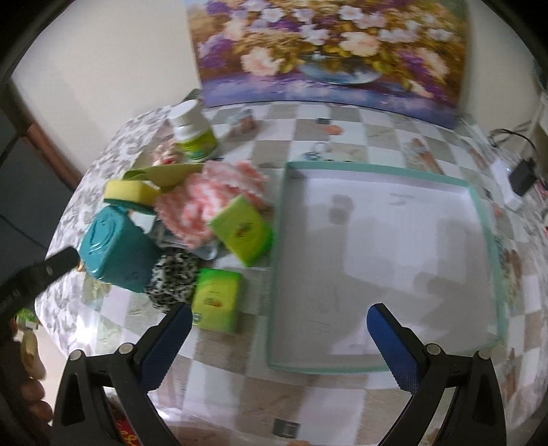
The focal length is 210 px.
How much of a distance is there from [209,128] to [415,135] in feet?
1.181

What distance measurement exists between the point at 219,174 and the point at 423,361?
0.236 meters

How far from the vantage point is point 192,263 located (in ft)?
0.722

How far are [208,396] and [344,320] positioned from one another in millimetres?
163

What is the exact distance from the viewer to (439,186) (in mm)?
231

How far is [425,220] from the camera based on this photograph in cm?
22.0

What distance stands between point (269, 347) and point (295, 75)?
45.6cm

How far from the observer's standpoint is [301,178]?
0.268 metres

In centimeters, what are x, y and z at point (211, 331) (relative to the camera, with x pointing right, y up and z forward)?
(-7.0, -9.6, 20.2)

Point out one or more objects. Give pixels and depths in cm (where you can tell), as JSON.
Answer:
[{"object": "black-white speckled soft roll", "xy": [173, 278], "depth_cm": 20.1}, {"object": "yellow-green sponge", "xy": [132, 192], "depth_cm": 18.1}, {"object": "flower painting", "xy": [329, 51]}, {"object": "white-capped green bottle", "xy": [192, 134], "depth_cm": 25.8}, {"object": "shallow teal-rimmed tray", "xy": [377, 170], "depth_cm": 23.7}, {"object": "teal box", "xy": [116, 249], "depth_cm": 16.9}]

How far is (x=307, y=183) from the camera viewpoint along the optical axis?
0.264 metres

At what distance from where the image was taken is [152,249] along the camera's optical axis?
0.225 m

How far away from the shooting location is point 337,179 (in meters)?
0.260

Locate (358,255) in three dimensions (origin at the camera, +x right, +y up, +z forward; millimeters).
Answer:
(87, -15, 215)

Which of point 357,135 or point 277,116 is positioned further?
point 277,116

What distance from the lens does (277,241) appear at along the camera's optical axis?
0.691 ft

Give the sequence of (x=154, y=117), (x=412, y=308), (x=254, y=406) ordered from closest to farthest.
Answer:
(x=254, y=406) → (x=412, y=308) → (x=154, y=117)

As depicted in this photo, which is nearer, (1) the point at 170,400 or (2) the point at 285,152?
(1) the point at 170,400
